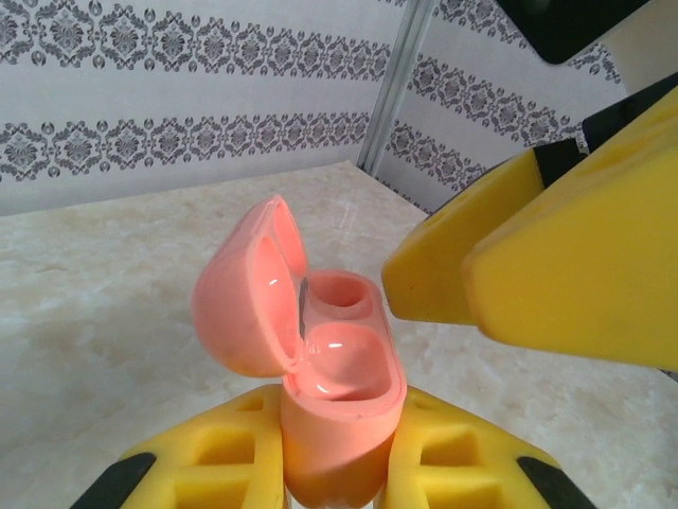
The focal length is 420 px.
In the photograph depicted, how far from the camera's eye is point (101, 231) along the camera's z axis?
51.1cm

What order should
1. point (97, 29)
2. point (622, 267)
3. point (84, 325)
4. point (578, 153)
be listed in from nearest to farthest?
1. point (622, 267)
2. point (578, 153)
3. point (84, 325)
4. point (97, 29)

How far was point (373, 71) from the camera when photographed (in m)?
0.801

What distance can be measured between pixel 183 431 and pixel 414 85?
861mm

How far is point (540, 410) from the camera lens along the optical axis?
46.3 centimetres

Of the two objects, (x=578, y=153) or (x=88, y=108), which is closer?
(x=578, y=153)

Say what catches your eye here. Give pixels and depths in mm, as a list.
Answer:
- open pink case [339, 371]: 77 mm

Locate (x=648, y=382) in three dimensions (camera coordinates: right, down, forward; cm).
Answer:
(42.7, 16.7, 55.5)

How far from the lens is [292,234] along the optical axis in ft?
0.339

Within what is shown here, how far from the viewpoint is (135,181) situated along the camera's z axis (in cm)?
59.4

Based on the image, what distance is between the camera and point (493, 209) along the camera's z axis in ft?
0.383

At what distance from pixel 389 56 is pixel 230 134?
365mm

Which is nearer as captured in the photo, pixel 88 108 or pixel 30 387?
pixel 30 387

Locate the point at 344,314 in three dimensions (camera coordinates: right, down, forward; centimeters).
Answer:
(0.3, 1.2, 9.2)

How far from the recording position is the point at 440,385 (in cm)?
45.5

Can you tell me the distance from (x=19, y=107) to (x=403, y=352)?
50.6cm

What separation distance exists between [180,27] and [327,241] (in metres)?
0.340

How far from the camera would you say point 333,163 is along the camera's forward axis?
0.883 metres
